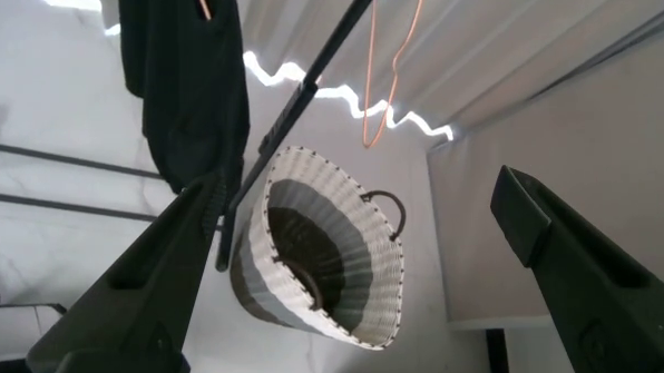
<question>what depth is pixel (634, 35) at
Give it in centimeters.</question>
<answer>112.4</answer>
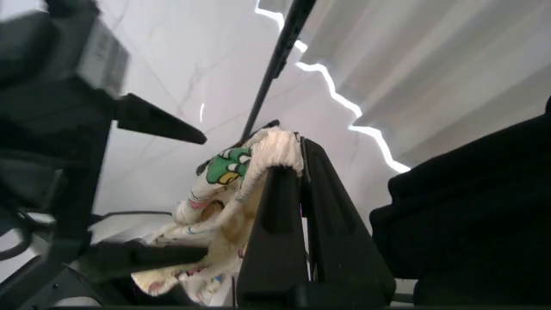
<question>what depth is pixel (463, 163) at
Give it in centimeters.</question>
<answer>47.6</answer>
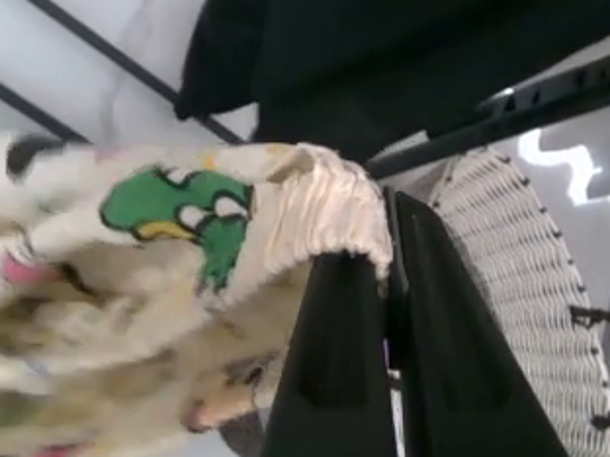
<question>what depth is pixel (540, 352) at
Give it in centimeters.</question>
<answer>82.7</answer>
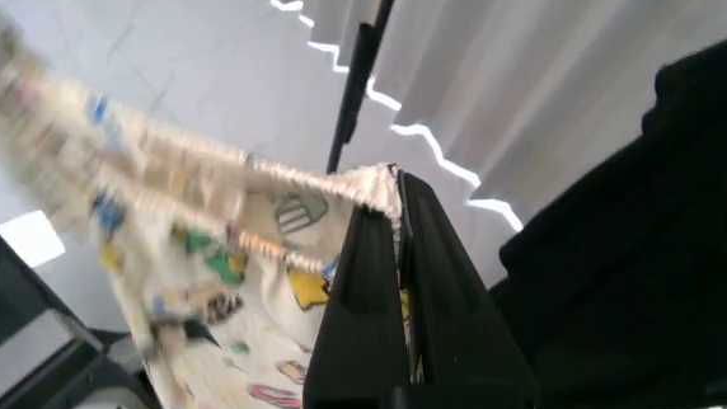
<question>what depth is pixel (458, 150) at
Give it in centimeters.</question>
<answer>148.9</answer>
